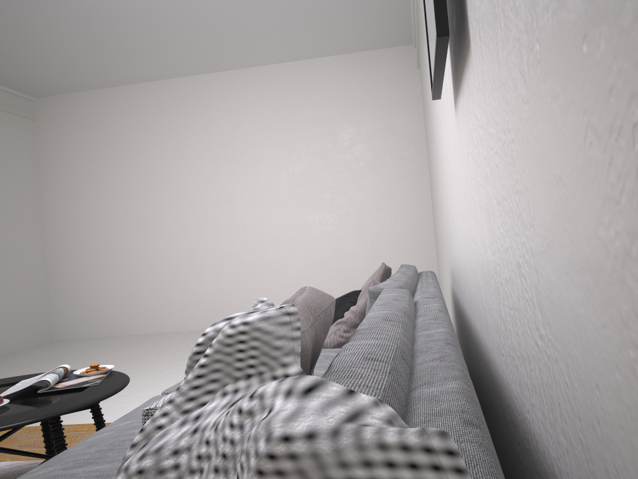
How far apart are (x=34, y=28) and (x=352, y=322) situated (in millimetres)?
4672

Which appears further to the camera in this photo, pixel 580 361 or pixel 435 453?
pixel 580 361

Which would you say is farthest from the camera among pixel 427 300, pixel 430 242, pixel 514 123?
pixel 430 242

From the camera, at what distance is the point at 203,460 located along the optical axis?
1.75 ft

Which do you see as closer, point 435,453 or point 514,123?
point 435,453

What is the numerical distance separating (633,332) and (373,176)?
634 cm

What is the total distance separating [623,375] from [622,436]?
0.05 metres

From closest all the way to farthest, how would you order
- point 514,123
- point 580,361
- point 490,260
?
point 580,361 → point 514,123 → point 490,260

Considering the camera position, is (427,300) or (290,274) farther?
(290,274)

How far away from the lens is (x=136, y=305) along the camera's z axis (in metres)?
7.12

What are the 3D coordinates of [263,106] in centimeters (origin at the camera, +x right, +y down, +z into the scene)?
(-96, -166, 685)

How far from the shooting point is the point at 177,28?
5.52 meters

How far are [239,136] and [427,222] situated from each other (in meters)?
2.57

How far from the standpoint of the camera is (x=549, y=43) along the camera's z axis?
0.53 meters

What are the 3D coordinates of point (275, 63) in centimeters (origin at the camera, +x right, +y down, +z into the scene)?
(-81, -218, 683)

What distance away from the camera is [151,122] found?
7075 millimetres

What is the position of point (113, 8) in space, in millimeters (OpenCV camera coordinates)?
(-2049, -2079, 4958)

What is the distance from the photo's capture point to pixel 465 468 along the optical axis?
425mm

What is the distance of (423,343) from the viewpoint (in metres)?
1.06

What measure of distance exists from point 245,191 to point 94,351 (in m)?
2.51

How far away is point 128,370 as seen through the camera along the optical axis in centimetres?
476

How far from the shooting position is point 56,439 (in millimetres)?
1922

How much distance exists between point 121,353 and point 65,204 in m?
2.62
